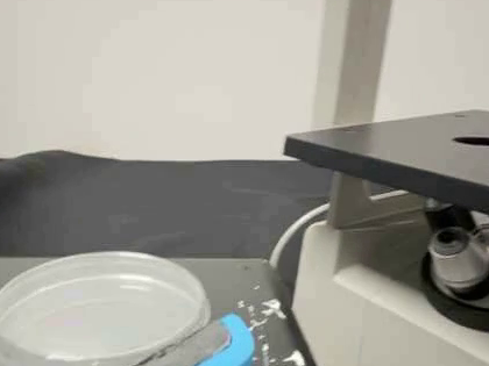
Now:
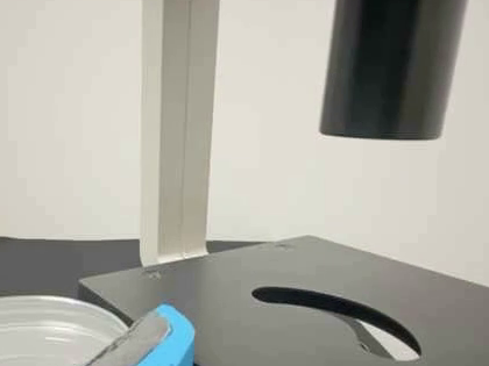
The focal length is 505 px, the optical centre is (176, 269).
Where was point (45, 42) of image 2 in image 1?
out of view
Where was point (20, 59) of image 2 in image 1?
out of view
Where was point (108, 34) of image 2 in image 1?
out of view
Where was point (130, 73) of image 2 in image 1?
out of view
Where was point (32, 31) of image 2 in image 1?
out of view
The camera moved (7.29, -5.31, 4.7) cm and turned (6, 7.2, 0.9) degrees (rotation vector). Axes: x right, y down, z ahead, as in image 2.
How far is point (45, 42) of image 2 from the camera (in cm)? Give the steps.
Same point in image 1: out of view, so can't triangulate
Depth: about 85.4 cm
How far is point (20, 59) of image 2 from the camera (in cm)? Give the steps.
Same point in image 1: out of view, so can't triangulate
Depth: about 87.1 cm
